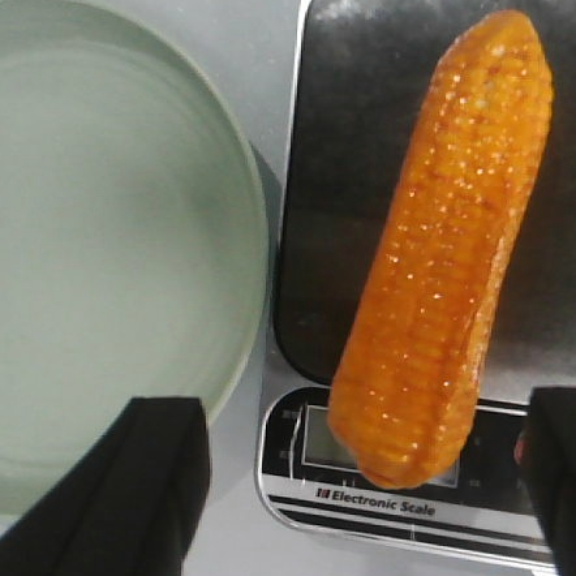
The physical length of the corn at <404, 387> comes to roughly thirteen centimetres.
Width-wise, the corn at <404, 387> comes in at three centimetres.
